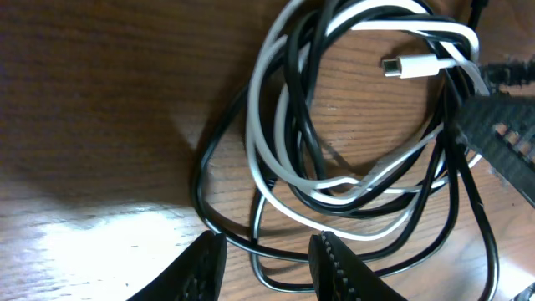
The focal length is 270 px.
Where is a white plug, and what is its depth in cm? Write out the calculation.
Pixel: (420, 65)
Edges: (383, 69), (456, 62)
Size in pixels = √((456 - 383)² + (69 - 62)²) = 73 px
Real size ≈ 3.3 cm
Distance from the camera = focal length · real size / size in pixels = 270 · 3.3 / 73 = 12.2 cm
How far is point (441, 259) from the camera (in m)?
0.27
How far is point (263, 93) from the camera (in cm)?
10.0
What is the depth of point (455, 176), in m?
0.15
